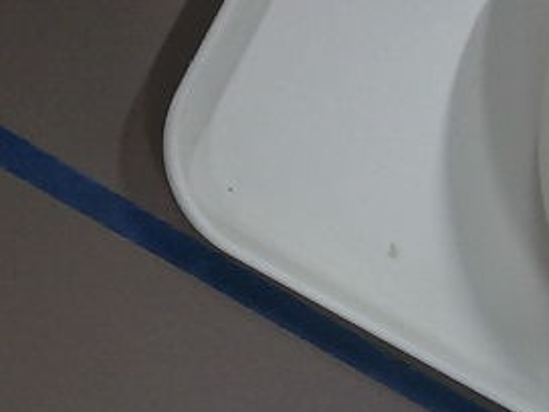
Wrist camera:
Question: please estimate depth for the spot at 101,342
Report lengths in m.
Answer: about 0.262 meters

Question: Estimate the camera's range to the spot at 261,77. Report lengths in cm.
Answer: about 27.7 centimeters

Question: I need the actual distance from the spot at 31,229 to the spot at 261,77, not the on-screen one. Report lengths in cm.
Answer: about 8.0 centimeters

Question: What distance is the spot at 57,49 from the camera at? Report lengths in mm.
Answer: about 254 millimeters

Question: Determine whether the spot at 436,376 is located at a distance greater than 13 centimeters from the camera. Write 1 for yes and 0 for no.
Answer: 1

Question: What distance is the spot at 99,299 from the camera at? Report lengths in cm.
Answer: about 26.1 centimeters

